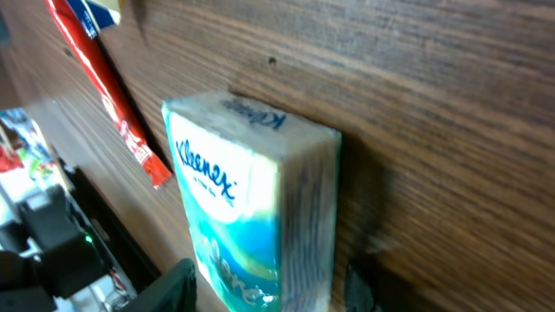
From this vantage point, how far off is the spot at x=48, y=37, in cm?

Looks like 25.3 cm.

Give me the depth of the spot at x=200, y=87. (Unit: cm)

11.7 cm.

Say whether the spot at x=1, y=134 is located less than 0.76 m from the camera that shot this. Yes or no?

no

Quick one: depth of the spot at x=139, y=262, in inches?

The spot at x=139, y=262 sits about 12.9 in away.

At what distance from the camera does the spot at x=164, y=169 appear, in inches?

Depth: 6.8 in.

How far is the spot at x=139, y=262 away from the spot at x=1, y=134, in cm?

approx 205.0 cm

